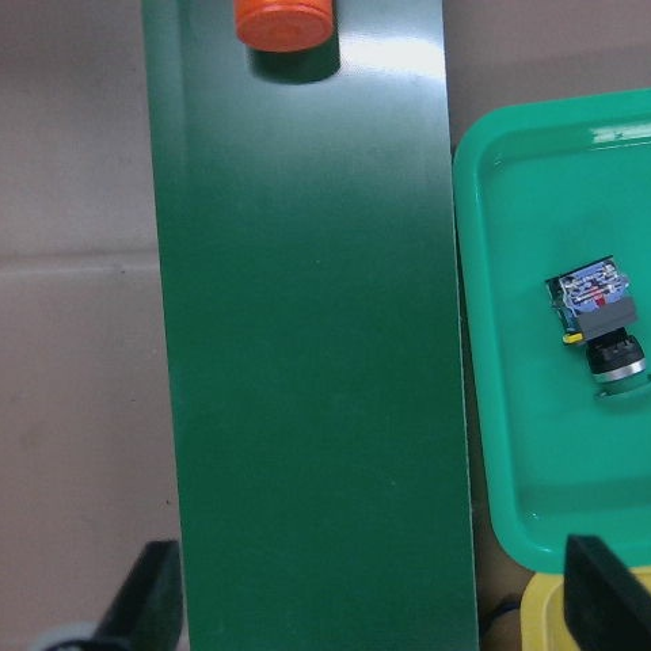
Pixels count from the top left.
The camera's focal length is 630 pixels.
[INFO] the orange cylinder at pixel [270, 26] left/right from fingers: left by 36 mm
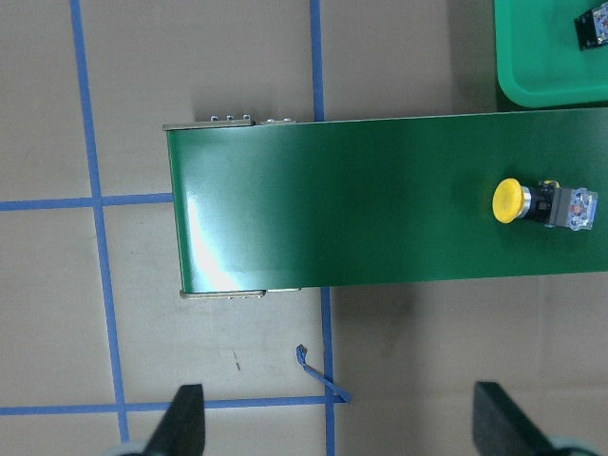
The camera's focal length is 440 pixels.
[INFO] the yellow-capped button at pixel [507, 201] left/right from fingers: right by 159 mm
